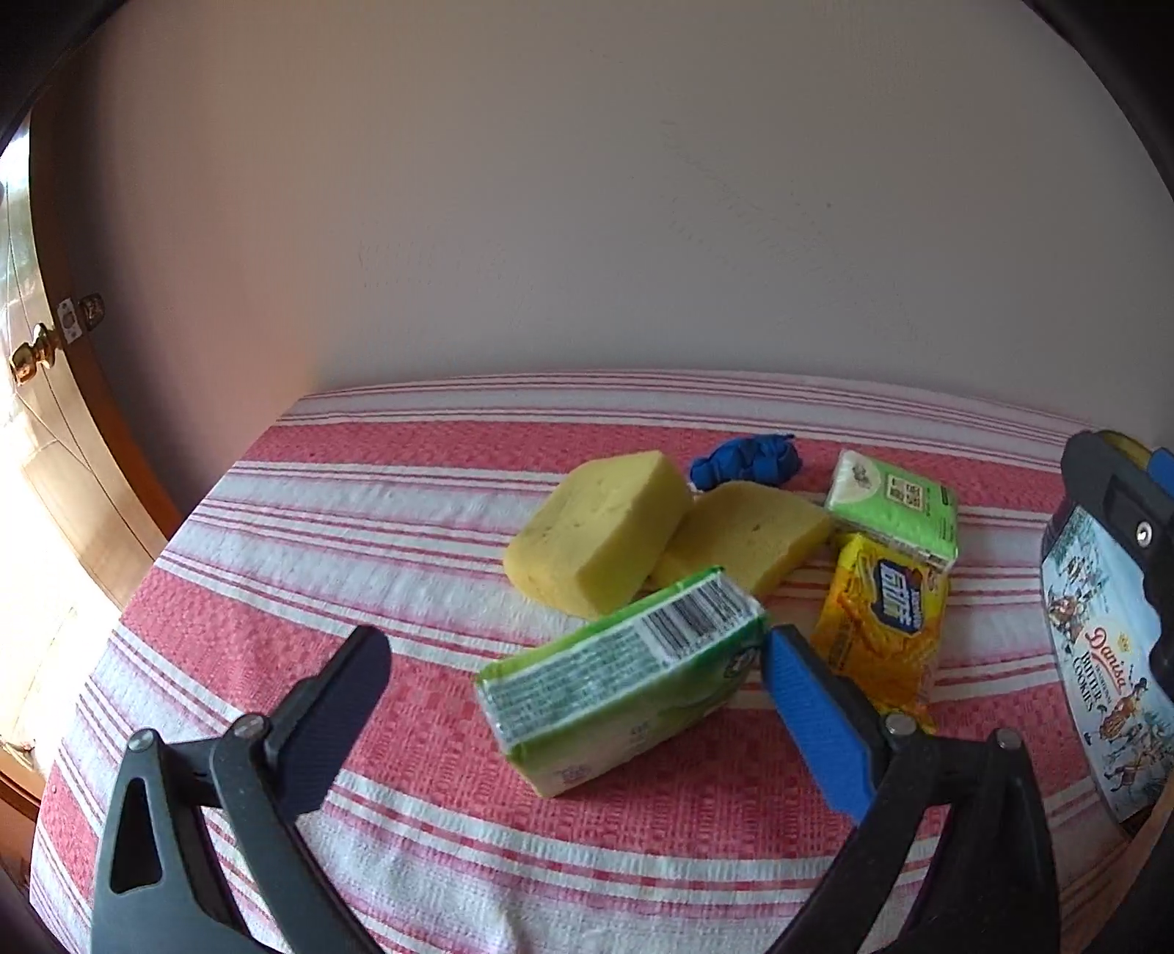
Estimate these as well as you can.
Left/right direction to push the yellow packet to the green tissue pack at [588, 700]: left.
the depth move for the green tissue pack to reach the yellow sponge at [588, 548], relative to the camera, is farther
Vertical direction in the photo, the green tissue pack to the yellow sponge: up.
